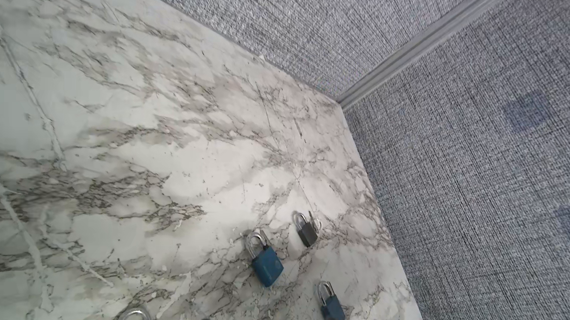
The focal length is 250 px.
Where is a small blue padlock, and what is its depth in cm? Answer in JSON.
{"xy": [267, 266], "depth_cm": 31.3}
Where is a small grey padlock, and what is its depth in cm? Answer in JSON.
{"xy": [305, 228], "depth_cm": 40.4}
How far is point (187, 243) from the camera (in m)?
0.266
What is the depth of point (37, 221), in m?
0.190
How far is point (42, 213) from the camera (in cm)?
19.3
